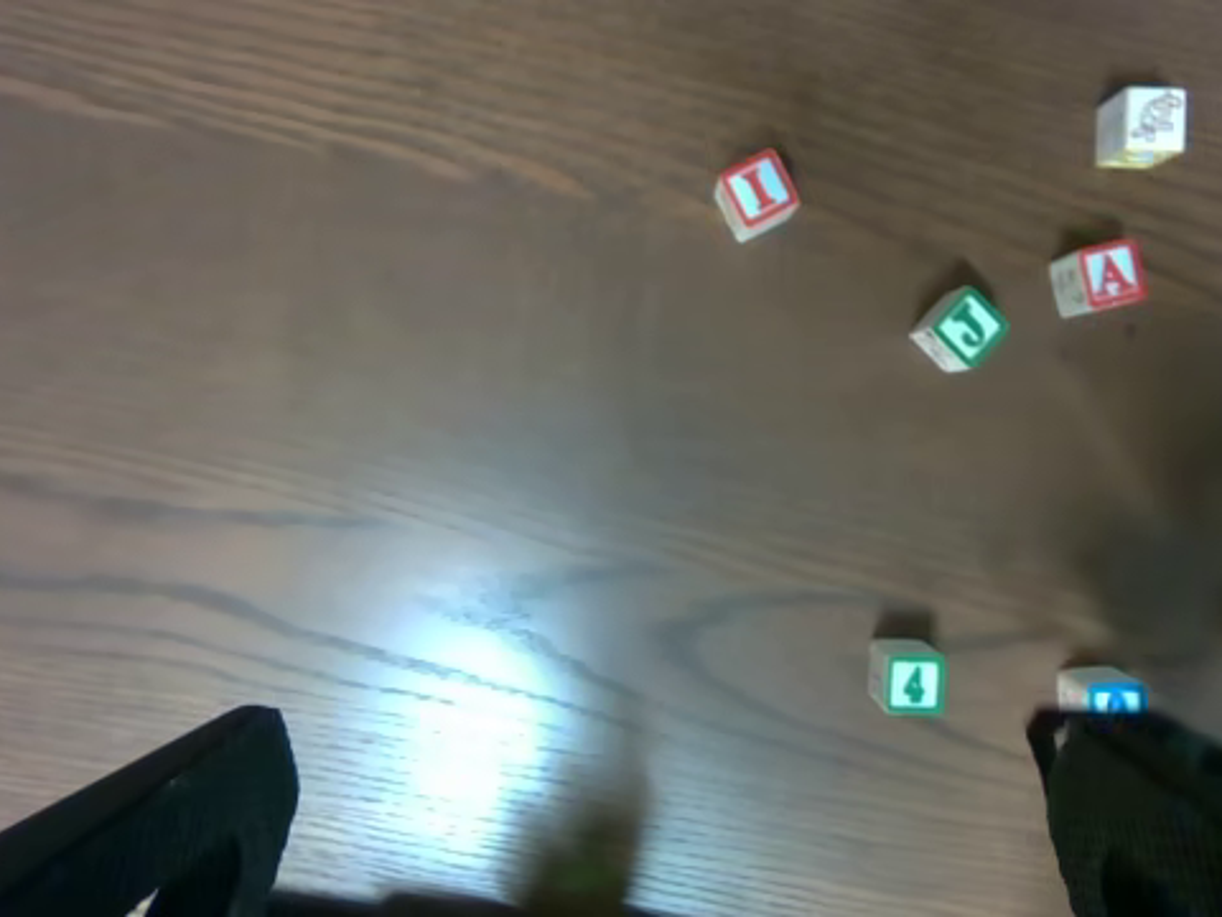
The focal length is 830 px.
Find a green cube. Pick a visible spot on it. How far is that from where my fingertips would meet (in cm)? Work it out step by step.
Where the fingertips would meet: at (656, 752), depth ≈ 9.5 cm
Green cube: at (961, 324), depth ≈ 40.2 cm
Ahead = object depth - fingertip depth = 40.2 - 9.5 = 30.7 cm
Right of the fingertips ≈ 14.5 cm
Down from the fingertips ≈ -9.9 cm
Total distance = sqrt(ahead^2 + right^2 + down^2) = sqrt(30.7^2 + 14.5^2 + (-9.9)^2) = 35.4 cm
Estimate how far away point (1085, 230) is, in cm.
43.2
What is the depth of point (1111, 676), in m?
0.43
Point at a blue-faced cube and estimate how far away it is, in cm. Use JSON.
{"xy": [1098, 689], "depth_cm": 41.2}
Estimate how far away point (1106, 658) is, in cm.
44.1
